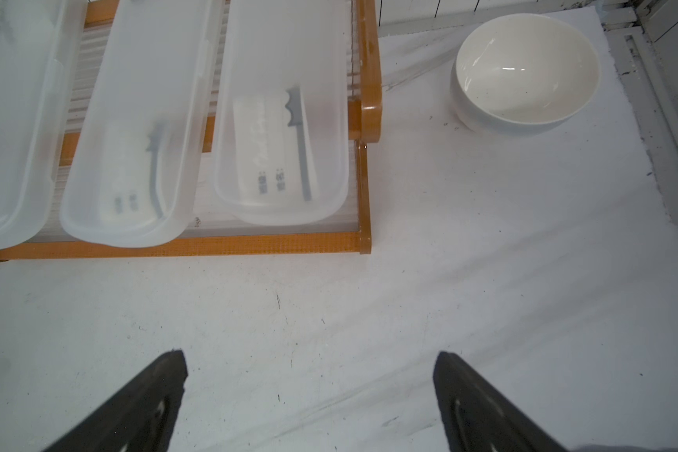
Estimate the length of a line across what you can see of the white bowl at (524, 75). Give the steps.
True size ~ 11.9 cm
Edges: (521, 135), (529, 14)
Size in the image = sqrt((529 - 521)**2 + (135 - 14)**2) = 121 px
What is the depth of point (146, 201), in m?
0.139
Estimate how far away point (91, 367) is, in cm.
29.8
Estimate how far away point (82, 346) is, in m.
0.306
